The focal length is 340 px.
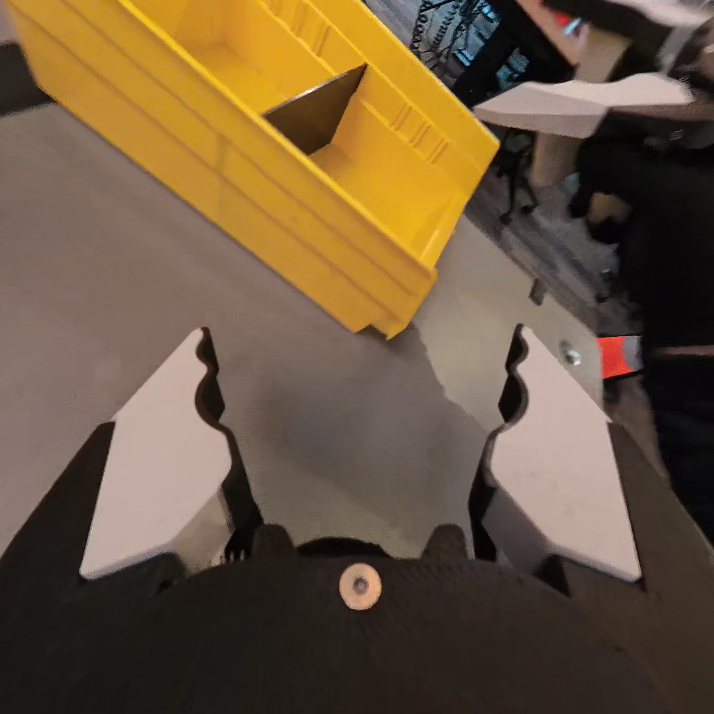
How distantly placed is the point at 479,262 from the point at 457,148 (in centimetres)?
13.4

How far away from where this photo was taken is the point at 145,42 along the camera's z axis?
158 millimetres

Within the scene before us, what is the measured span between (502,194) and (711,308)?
2375 millimetres

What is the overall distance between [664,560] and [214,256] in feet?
0.850

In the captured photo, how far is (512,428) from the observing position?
8.0 cm

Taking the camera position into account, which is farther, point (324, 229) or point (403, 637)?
point (324, 229)

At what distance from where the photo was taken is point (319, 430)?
227 millimetres

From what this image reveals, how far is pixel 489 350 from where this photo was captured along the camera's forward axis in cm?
34.7

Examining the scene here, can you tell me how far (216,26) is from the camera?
0.307 metres

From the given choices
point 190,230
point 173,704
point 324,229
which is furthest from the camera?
point 190,230

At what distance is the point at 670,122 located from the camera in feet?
0.524

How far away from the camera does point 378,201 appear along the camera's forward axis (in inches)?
13.87

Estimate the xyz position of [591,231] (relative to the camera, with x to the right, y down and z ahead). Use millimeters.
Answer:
(185, -99, 260)

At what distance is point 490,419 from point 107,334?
296 millimetres

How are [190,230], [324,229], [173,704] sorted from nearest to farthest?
[173,704] → [324,229] → [190,230]

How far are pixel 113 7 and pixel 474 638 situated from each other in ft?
0.843

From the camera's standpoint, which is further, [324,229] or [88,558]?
[324,229]

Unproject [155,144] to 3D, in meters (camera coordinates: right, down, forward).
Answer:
(-0.125, -0.133, 0.210)

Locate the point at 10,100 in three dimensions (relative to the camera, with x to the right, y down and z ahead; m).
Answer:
(-0.215, -0.159, 0.210)

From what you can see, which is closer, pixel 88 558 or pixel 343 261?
pixel 88 558

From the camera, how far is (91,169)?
0.718ft

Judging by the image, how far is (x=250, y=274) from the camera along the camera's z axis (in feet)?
0.808

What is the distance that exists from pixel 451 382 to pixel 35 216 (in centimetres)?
30.8
